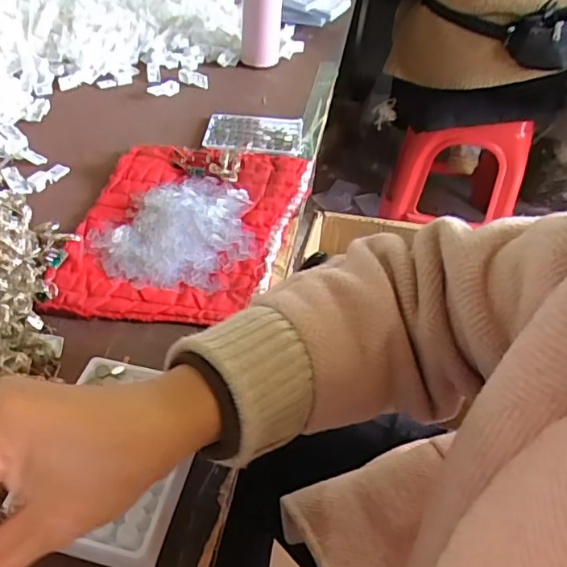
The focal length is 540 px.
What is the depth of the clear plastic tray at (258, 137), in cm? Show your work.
Edges: (204, 132), (302, 138)
Actual size: about 13.1 cm
Size in pixels = sqrt((302 - 204)^2 + (138 - 132)^2) = 98 px
Depth = focal length * actual size / size in pixels = 540 * 13.1 / 98 = 72.2 cm
